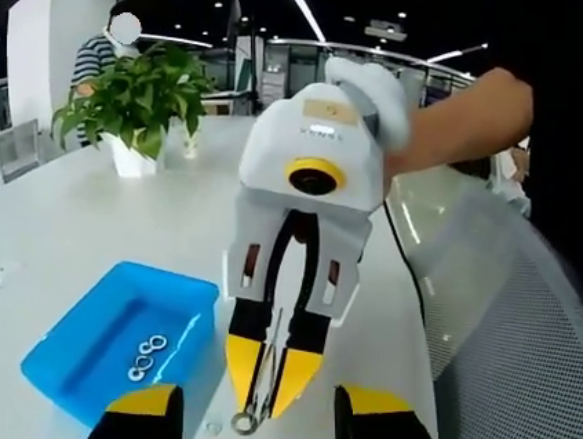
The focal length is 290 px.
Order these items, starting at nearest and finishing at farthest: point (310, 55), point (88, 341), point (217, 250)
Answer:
point (88, 341)
point (217, 250)
point (310, 55)

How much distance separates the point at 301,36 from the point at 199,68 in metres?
6.015

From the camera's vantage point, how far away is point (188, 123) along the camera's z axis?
2.110ft

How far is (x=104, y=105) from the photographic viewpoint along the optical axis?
0.519 meters

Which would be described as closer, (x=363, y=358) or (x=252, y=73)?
(x=363, y=358)

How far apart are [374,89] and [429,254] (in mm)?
358

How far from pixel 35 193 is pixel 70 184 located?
0.374 feet

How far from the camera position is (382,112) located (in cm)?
13.3

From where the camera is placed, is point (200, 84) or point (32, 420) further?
point (200, 84)

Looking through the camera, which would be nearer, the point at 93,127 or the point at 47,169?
the point at 93,127

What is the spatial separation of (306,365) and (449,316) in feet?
0.846

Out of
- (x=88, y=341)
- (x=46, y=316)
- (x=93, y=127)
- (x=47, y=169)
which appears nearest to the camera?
(x=88, y=341)

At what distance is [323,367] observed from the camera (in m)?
0.246

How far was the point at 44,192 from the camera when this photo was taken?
0.567m

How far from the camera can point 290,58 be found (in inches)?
227.80

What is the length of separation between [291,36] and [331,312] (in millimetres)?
6641

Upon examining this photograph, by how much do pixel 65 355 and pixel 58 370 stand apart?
0.017 metres

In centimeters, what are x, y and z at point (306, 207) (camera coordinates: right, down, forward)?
(0.9, -0.7, 17.4)

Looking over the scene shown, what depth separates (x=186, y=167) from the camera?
2.415 ft

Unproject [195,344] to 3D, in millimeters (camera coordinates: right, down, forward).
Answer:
(-82, 106, 223)

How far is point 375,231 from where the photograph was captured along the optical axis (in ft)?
1.662

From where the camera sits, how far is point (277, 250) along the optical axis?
0.176 metres

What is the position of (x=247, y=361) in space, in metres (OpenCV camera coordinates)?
(-0.023, 0.078, 0.146)
